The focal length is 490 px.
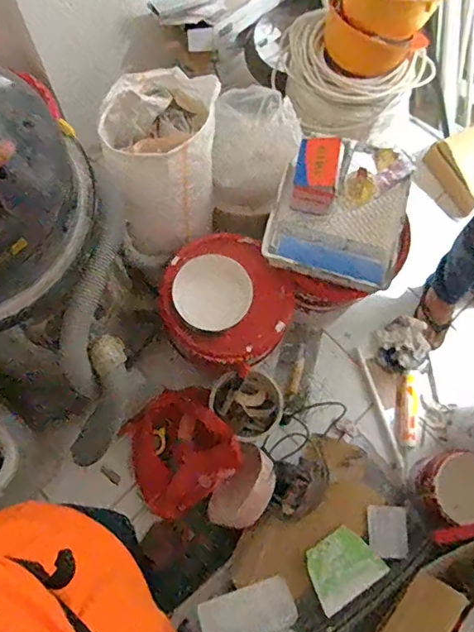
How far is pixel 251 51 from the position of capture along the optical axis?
145.2 centimetres

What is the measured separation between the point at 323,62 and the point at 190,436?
1025 mm

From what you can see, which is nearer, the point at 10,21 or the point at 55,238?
the point at 55,238

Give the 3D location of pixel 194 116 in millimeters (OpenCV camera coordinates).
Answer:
(-100, -474, 1134)

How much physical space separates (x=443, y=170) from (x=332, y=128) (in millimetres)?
522

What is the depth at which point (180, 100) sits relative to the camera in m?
1.122

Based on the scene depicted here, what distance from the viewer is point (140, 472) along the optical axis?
1.292 m

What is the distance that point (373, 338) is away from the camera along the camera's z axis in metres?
1.426

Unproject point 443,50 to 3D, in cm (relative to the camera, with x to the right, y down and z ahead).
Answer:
(63.7, -81.8, 149.4)

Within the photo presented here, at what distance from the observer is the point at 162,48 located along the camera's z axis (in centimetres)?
133.3

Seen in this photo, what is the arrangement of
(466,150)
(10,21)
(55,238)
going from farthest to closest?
(466,150) > (10,21) > (55,238)

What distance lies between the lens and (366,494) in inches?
45.73

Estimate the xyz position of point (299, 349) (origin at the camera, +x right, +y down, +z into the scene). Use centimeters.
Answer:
(18.2, 9.7, 143.1)

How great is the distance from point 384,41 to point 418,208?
497 millimetres

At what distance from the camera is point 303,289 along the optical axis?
1108 millimetres

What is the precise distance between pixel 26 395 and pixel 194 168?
58.9 centimetres

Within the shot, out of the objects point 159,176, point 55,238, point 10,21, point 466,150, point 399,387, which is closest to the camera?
point 55,238

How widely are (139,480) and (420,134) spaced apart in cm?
136.2

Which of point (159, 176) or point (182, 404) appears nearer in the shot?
point (159, 176)

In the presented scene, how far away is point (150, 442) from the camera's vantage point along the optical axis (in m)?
1.303

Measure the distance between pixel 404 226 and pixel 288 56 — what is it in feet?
1.957

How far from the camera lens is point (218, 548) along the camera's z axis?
1.192 m

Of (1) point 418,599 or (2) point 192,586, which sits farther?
(2) point 192,586
